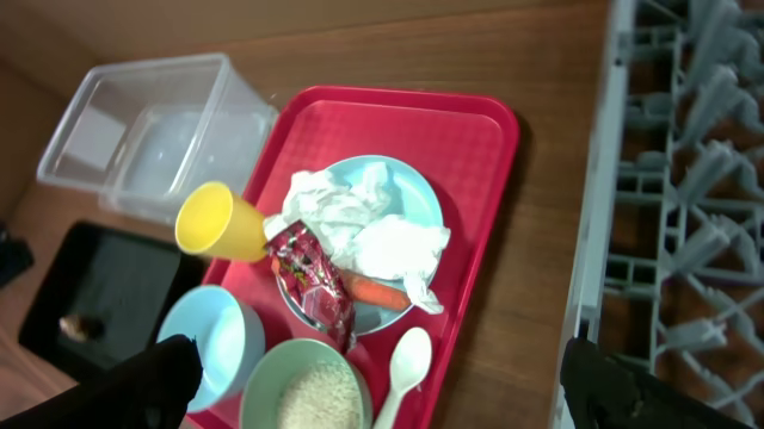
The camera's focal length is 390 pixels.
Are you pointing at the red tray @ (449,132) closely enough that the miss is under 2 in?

no

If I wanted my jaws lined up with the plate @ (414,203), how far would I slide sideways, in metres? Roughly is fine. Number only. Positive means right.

+0.03

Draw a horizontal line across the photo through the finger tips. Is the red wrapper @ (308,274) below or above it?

above

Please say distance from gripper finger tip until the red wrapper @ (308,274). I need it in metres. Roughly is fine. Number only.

0.28

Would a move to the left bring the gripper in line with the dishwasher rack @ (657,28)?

no

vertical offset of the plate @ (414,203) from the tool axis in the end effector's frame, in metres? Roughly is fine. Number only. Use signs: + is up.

-0.08

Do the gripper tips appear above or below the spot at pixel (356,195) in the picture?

below

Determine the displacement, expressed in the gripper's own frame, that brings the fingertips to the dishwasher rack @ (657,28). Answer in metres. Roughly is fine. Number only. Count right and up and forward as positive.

(+0.24, +0.08, +0.30)

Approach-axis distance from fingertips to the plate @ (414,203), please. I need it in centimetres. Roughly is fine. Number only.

28

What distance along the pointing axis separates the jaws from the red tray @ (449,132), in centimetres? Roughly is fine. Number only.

33

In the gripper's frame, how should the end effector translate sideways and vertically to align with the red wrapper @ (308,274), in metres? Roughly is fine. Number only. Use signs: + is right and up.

(-0.07, -0.13)

